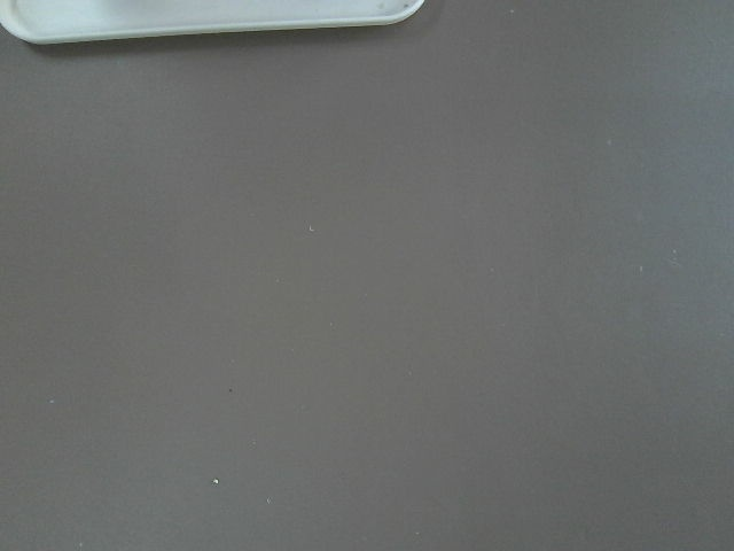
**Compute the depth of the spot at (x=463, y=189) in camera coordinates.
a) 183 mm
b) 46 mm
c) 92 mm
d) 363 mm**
d) 363 mm

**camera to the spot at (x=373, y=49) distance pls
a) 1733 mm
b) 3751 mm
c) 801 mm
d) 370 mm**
d) 370 mm

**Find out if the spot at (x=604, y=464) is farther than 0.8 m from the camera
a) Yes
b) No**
b) No

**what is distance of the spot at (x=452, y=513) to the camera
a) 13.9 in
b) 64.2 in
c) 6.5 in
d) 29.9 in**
a) 13.9 in

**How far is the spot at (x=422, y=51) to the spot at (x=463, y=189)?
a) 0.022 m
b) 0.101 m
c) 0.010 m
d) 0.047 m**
b) 0.101 m

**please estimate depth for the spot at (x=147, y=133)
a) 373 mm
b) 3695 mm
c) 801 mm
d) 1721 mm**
a) 373 mm

